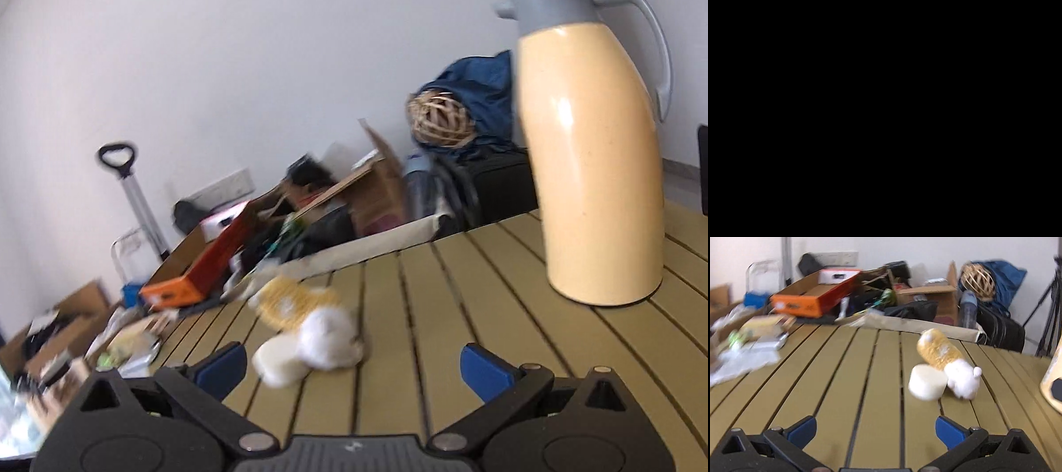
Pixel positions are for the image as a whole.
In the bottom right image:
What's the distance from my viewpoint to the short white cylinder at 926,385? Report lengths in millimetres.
273 mm
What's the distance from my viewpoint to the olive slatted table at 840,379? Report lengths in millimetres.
317 mm
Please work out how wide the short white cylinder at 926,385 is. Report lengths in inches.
2.3 in
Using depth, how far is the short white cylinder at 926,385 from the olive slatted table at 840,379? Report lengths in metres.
0.144 m
